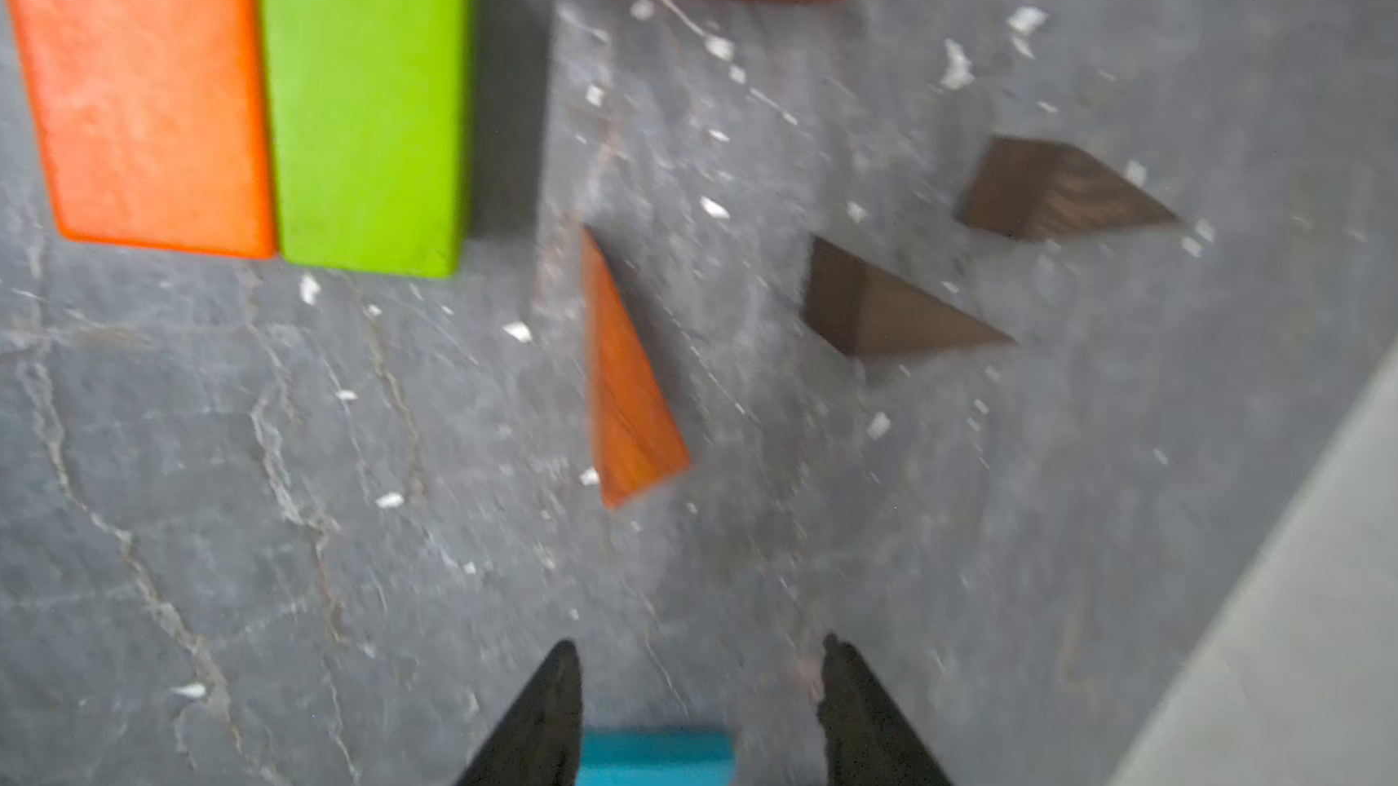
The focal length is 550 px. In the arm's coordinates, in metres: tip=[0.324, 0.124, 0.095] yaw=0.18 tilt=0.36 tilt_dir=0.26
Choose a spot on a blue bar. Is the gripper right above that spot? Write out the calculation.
Blue bar: pixel (653, 769)
Where the gripper would land: (646, 484)
Offset right in the picture ≈ 0.001 m
Offset up in the picture ≈ -0.144 m
Picture right, in the arm's axes = (cos(yaw), sin(yaw)) = (cos(0.18), sin(0.18)) = (0.984, 0.179)
Picture up, in the arm's axes = (-sin(yaw), cos(yaw)) = (-0.179, 0.984)
Move = offset right × picture right + offset up × picture up = 0.001 × (0.984, 0.179) + (-0.144) × (-0.179, 0.984) = (0.027, -0.142) m
New position = tip + move = (0.324, 0.124) + (0.027, -0.142) = (0.351, -0.018) m
Length of the move = √(0.027² + (-0.142)²) = 0.145 m
Lined up (within 0.02 m)? 0.145 ≥ 0.02, so no
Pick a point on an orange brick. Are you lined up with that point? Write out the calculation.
Orange brick: pixel (136, 60)
Where the gripper would land: (646, 484)
Offset right in the picture ≈ -0.072 m
Offset up in the picture ≈ 0.088 m
Picture right, in the arm's axes = (cos(yaw), sin(yaw)) = (cos(0.18), sin(0.18)) = (0.984, 0.179)
Picture up, in the arm's axes = (-sin(yaw), cos(yaw)) = (-0.179, 0.984)
Move = offset right × picture right + offset up × picture up = -0.072 × (0.984, 0.179) + 0.088 × (-0.179, 0.984) = (-0.087, 0.074) m
New position = tip + move = (0.324, 0.124) + (-0.087, 0.074) = (0.237, 0.198) m
Length of the move = √((-0.087)² + 0.074²) = 0.114 m
Lined up (within 0.02 m)? 0.114 ≥ 0.02, so no
